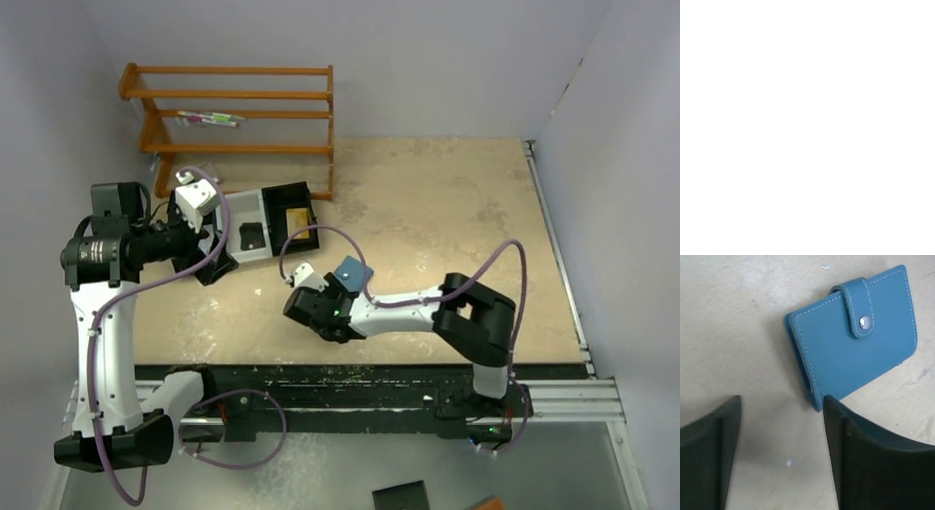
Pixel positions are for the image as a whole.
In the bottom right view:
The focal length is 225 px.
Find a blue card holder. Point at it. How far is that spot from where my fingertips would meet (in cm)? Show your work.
Where the fingertips would meet: at (781, 399), depth ≈ 15.0 cm
Blue card holder: at (854, 333), depth ≈ 15.3 cm
Ahead = object depth - fingertip depth = 15.3 - 15.0 = 0.3 cm
Right of the fingertips ≈ 4.9 cm
Down from the fingertips ≈ -4.5 cm
Straight-line distance = sqrt(ahead^2 + right^2 + down^2) = sqrt(0.3^2 + 4.9^2 + (-4.5)^2) = 6.7 cm
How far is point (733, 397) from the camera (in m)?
0.140
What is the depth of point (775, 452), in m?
0.172
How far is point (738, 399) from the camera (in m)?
0.133
